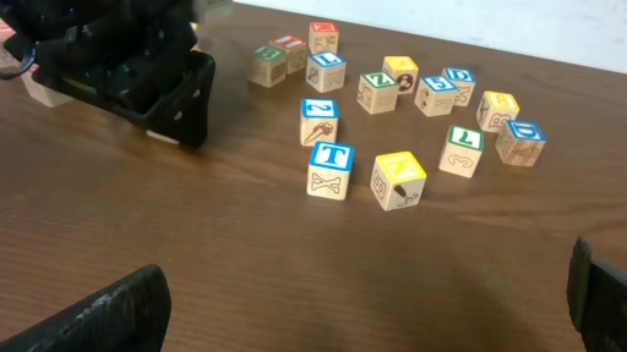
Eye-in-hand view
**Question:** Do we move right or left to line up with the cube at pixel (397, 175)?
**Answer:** right

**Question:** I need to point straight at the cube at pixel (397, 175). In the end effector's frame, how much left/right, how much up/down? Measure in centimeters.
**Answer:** right 2.2 centimeters; down 5.9 centimeters

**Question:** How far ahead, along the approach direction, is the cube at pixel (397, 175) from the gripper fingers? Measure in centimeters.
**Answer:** 18.1 centimeters

